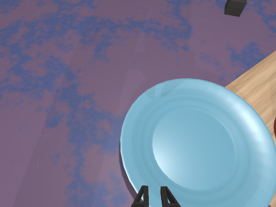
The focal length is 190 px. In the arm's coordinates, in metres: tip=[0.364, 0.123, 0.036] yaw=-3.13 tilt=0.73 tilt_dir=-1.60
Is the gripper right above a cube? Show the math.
Cube: at (234, 7)
Going straight down, the gripper lands at: (147, 195)
Error right in the picture ~ 0.174 m
Error up in the picture ~ 0.351 m
Picture right, in the arm's axes = (cos(yaw), sin(yaw)) = (cos(-3.13), sin(-3.13)) = (-1.000, -0.012)
Picture up, in the arm's axes = (-sin(yaw), cos(yaw)) = (0.012, -1.000)
Move = error right * picture right + error up * picture up = 0.174 * (-1.000, -0.012) + 0.351 * (0.012, -1.000) = (-0.170, -0.353) m
Target = tip + move = (0.364, 0.123) + (-0.170, -0.353) = (0.194, -0.230) m
Length of the move = sqrt((-0.170)**2 + (-0.353)**2) = 0.392 m
Lined up (within 0.02 m)? 0.392 >= 0.02, so no
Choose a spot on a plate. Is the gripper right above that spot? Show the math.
Plate: at (198, 146)
Going straight down, the gripper lands at: (147, 195)
Error right in the picture ~ 0.069 m
Error up in the picture ~ 0.062 m
Picture right, in the arm's axes = (cos(yaw), sin(yaw)) = (cos(-3.13), sin(-3.13)) = (-1.000, -0.012)
Picture up, in the arm's axes = (-sin(yaw), cos(yaw)) = (0.012, -1.000)
Move = error right * picture right + error up * picture up = 0.069 * (-1.000, -0.012) + 0.062 * (0.012, -1.000) = (-0.068, -0.063) m
Target = tip + move = (0.364, 0.123) + (-0.068, -0.063) = (0.296, 0.060) m
Length of the move = sqrt((-0.068)**2 + (-0.063)**2) = 0.093 m
Lined up (within 0.02 m)? 0.093 >= 0.02, so no
